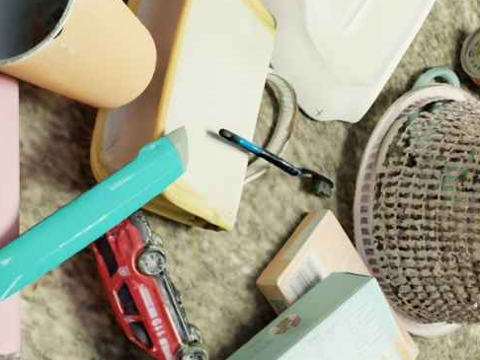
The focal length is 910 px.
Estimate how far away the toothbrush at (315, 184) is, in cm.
64.9
